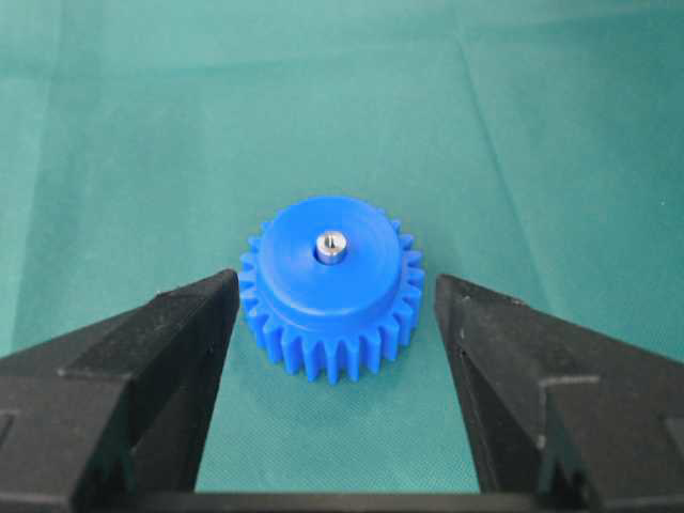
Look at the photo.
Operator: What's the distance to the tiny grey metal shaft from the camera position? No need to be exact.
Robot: Approx. 28 centimeters
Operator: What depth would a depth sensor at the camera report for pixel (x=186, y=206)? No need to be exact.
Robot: Approx. 35 centimeters
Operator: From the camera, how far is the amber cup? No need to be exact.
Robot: Not in frame
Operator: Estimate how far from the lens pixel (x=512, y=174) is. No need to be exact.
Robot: Approx. 36 centimeters
